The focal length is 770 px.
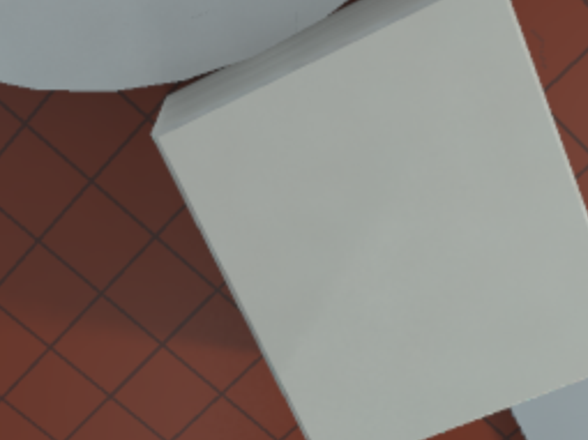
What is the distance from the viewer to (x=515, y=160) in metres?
0.12

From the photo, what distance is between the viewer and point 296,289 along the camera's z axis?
0.395 ft

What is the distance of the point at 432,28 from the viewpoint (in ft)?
0.36

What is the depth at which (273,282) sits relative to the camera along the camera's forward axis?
120 mm

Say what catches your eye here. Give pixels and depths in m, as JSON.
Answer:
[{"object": "box", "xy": [397, 217], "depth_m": 0.119}]

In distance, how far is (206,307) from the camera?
16.6 cm

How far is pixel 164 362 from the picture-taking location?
169 millimetres

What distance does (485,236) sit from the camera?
0.12m
